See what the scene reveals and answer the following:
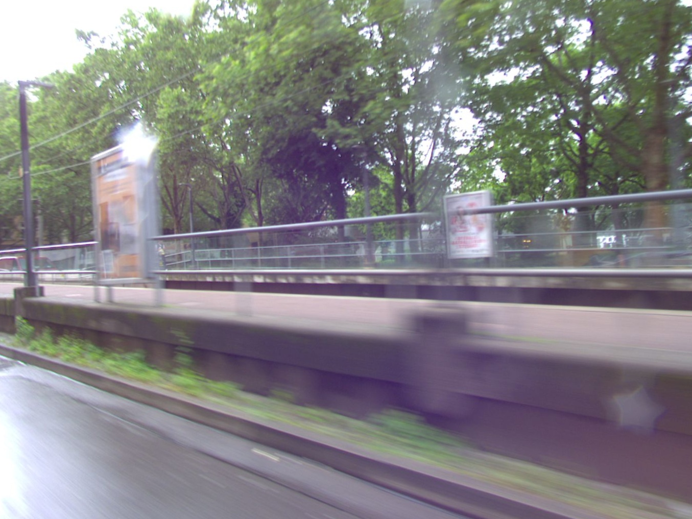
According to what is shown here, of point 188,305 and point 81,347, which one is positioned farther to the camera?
point 188,305

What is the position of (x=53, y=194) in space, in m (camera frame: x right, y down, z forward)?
(-21.14, -4.59, 36.06)

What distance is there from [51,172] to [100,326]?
40.2 metres

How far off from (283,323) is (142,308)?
3867 mm

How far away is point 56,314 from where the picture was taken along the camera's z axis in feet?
27.2

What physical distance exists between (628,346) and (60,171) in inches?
1865

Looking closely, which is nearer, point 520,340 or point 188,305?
point 520,340

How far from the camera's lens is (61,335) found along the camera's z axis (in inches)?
311

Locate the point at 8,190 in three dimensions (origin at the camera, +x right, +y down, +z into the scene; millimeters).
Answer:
(-29612, -5915, 43712)

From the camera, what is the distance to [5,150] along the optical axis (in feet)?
136

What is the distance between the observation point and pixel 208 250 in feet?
18.7

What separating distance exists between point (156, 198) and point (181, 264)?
1928 centimetres

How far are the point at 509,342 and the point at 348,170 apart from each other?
1915cm

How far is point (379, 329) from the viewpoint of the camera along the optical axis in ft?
16.9

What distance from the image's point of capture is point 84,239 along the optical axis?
5878 centimetres

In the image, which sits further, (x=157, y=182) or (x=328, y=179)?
(x=328, y=179)

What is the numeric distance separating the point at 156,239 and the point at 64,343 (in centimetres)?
280

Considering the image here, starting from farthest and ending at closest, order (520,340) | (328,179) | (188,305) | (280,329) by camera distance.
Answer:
(328,179)
(188,305)
(280,329)
(520,340)

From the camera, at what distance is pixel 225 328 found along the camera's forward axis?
5.71 m

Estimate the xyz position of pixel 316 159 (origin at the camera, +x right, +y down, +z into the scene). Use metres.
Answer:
(-1.29, -4.28, 22.35)

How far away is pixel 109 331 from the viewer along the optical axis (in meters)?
6.79

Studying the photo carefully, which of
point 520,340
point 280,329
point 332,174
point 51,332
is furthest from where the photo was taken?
point 332,174

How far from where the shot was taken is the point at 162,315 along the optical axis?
7.47m
